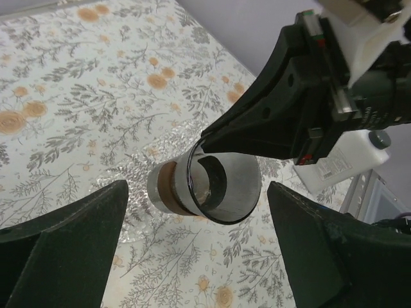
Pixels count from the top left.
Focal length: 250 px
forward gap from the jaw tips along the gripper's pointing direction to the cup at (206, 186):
2.7 in
